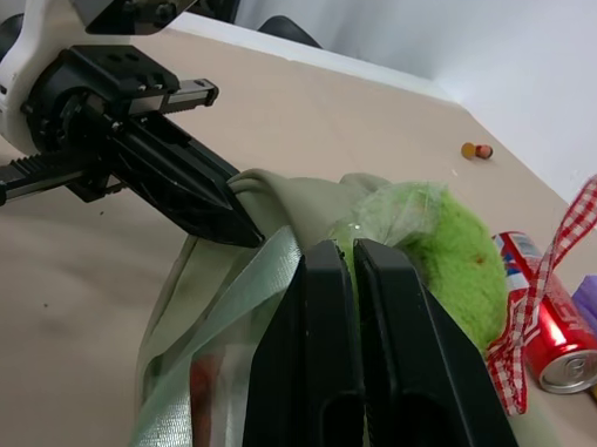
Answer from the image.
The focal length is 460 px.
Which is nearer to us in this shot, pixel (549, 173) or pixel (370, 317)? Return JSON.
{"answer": "pixel (370, 317)"}
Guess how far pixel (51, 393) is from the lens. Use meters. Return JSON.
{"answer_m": 0.232}
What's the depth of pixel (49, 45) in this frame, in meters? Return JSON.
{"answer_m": 0.175}
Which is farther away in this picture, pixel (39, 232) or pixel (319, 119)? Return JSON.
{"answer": "pixel (319, 119)"}
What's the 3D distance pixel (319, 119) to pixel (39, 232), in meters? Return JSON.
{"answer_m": 0.392}
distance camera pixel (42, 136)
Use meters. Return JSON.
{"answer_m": 0.187}
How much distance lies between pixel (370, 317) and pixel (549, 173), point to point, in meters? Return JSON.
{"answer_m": 0.781}
